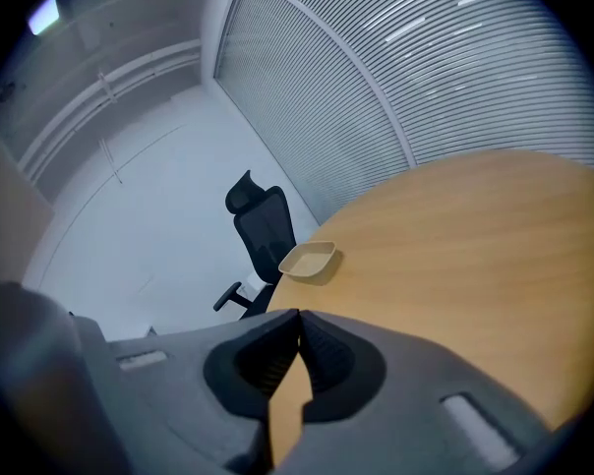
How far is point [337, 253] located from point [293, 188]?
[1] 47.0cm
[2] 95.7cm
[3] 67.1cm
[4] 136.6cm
[4]
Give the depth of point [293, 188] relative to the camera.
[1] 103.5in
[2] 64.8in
[2]
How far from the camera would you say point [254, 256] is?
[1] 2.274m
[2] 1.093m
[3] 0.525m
[2]
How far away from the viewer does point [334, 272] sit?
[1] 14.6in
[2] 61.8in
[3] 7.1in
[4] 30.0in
[1]
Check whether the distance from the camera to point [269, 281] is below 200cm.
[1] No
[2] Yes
[2]
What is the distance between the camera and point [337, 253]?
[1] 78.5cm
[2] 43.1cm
[2]
